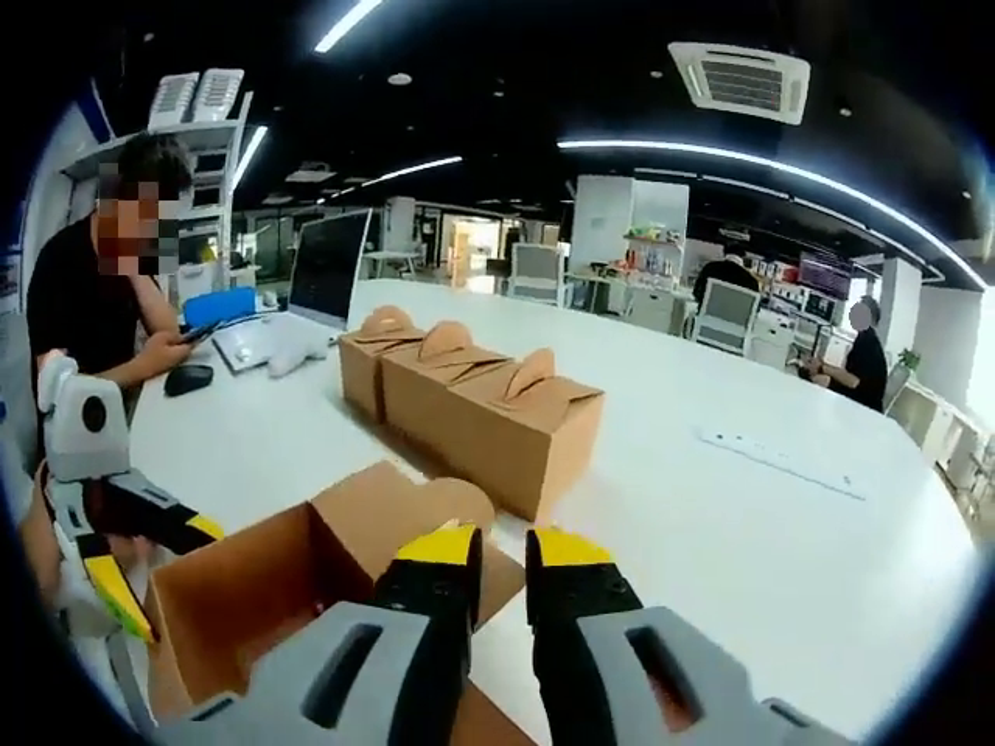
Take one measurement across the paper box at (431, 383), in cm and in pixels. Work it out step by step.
Actual size ≈ 12.3 cm
Opposite edges: (399, 432), (467, 332)
Size in the image = √((467 − 399)² + (432 − 332)²) = 121 px
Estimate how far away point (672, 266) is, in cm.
325.9
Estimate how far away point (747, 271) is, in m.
1.892
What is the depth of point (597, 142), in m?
3.135
